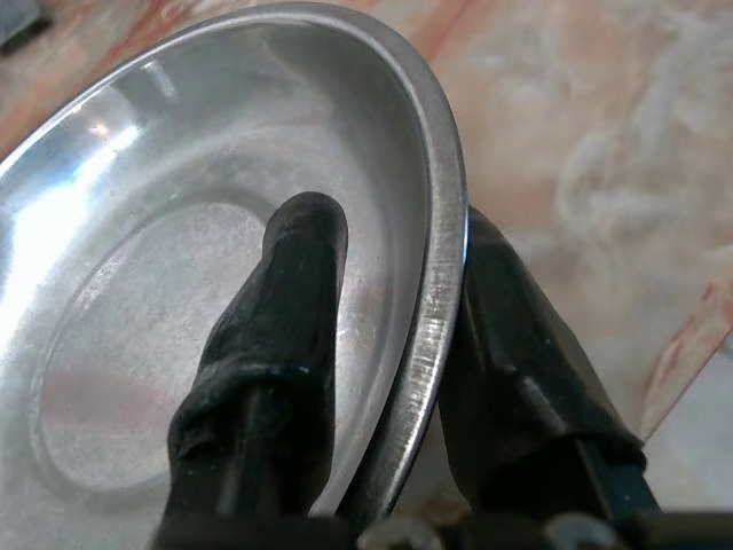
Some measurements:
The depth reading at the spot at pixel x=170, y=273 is 15.6 centimeters.
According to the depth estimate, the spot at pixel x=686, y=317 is 11.5 centimeters from the camera.
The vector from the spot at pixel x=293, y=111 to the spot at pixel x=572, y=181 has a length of 9.4 centimeters.
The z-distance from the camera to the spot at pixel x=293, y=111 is 15.3 centimeters.
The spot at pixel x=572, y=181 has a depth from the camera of 14.7 centimeters.
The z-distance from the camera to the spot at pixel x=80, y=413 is 14.1 centimeters.
